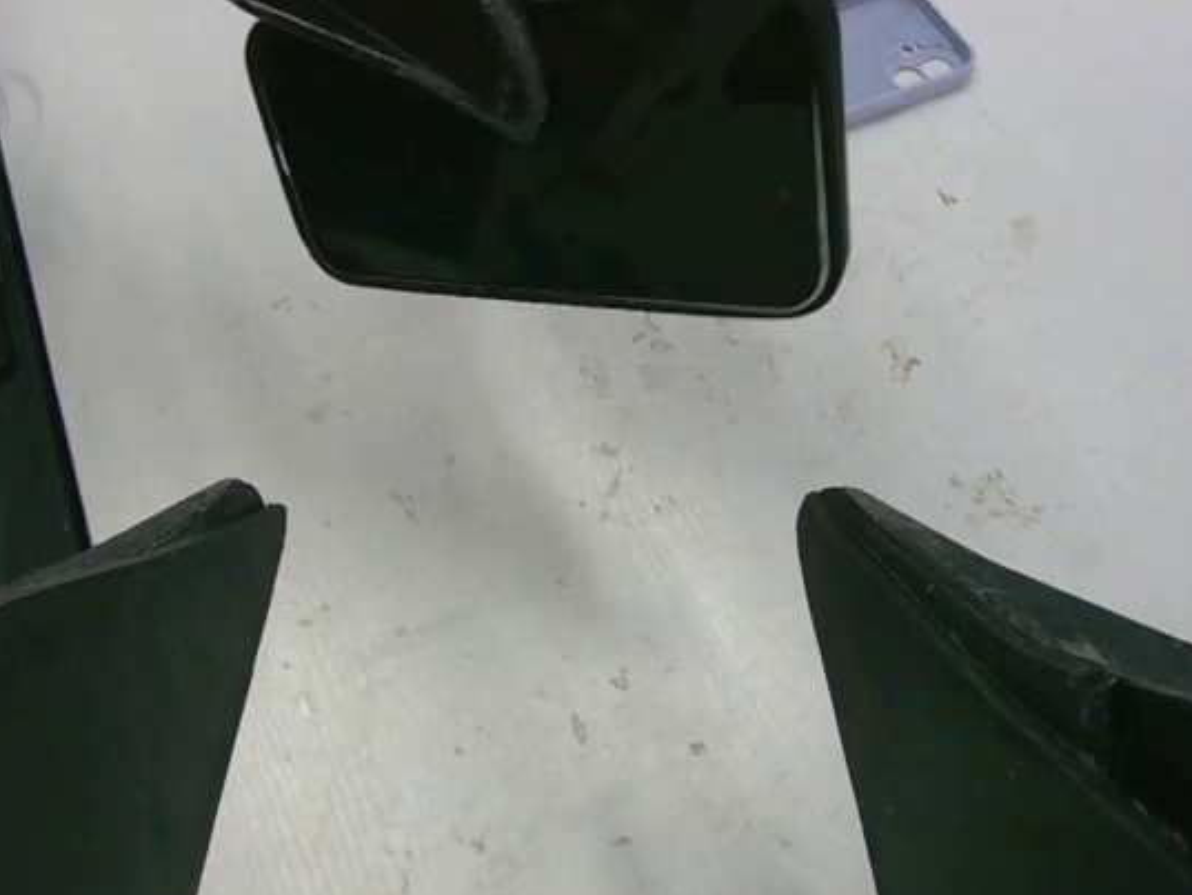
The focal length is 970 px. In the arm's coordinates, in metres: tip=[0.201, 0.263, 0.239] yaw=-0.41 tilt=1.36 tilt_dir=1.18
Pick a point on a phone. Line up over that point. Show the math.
Phone: pixel (669, 200)
Where the gripper would land: (588, 732)
Gap right in the image ~ 0.026 m
Gap up in the image ~ 0.081 m
Image right, in the arm's axes = (cos(yaw), sin(yaw)) = (cos(-0.41), sin(-0.41)) = (0.917, -0.399)
Image up, in the arm's axes = (-sin(yaw), cos(yaw)) = (0.399, 0.917)
Move = gap right * image right + gap up * image up = 0.026 * (0.917, -0.399) + 0.081 * (0.399, 0.917) = (0.056, 0.064) m
Target = tip + move = (0.201, 0.263) + (0.056, 0.064) = (0.257, 0.327) m
Distance to move = sqrt(0.056**2 + 0.064**2) = 0.085 m
Already lined up (within 0.02 m)? 0.085 >= 0.02, so no
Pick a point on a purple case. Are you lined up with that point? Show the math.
Purple case: pixel (904, 49)
Where the gripper would land: (588, 732)
Gap right in the image ~ 0.169 m
Gap up in the image ~ 0.335 m
Image right, in the arm's axes = (cos(yaw), sin(yaw)) = (cos(-0.41), sin(-0.41)) = (0.917, -0.399)
Image up, in the arm's axes = (-sin(yaw), cos(yaw)) = (0.399, 0.917)
Move = gap right * image right + gap up * image up = 0.169 * (0.917, -0.399) + 0.335 * (0.399, 0.917) = (0.289, 0.240) m
Target = tip + move = (0.201, 0.263) + (0.289, 0.240) = (0.490, 0.503) m
Distance to move = sqrt(0.289**2 + 0.240**2) = 0.376 m
Lined up (within 0.02 m)? 0.376 >= 0.02, so no
